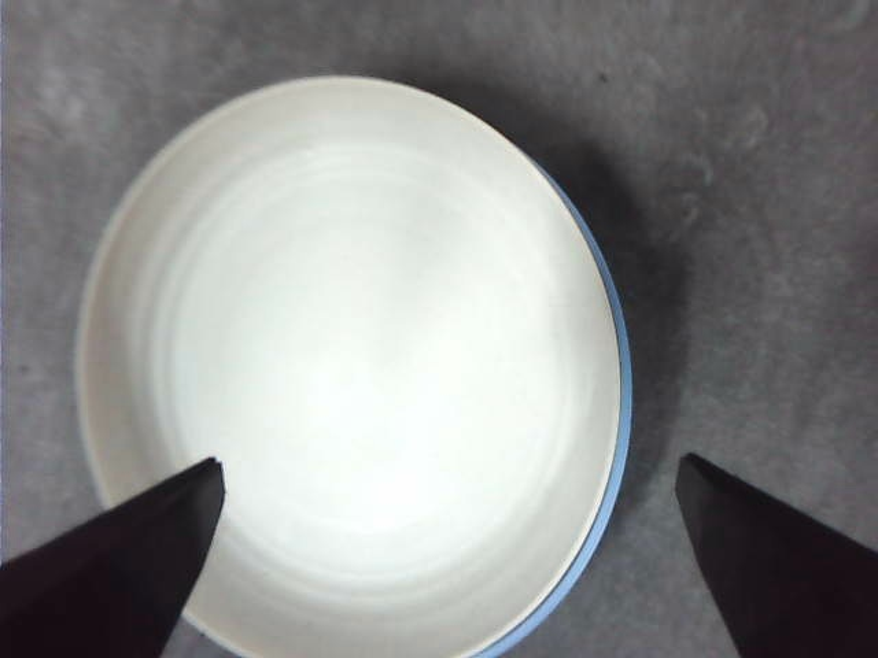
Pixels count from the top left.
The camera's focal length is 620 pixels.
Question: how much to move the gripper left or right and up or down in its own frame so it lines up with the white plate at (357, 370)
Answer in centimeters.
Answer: left by 4, then down by 3

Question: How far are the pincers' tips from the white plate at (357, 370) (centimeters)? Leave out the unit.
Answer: 12

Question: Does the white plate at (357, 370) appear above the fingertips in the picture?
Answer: yes

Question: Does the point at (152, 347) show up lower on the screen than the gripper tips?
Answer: no

